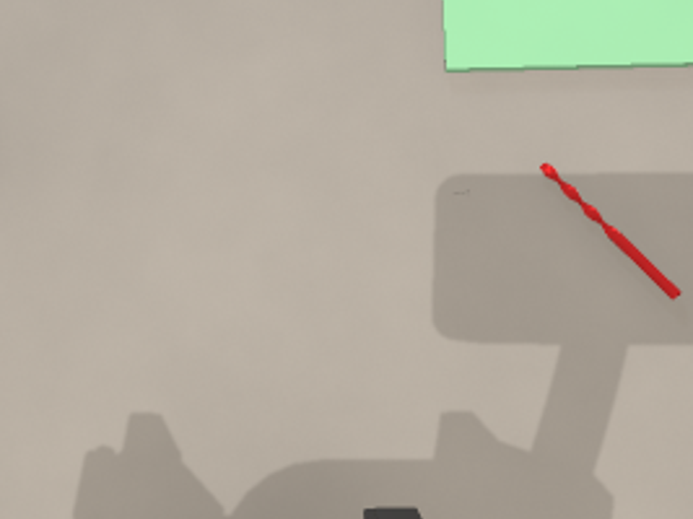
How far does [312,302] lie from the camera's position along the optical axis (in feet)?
0.94

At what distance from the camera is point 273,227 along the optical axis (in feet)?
0.95

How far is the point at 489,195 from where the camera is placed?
294 mm

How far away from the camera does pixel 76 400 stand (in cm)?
27.8

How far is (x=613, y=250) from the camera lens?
0.29 metres
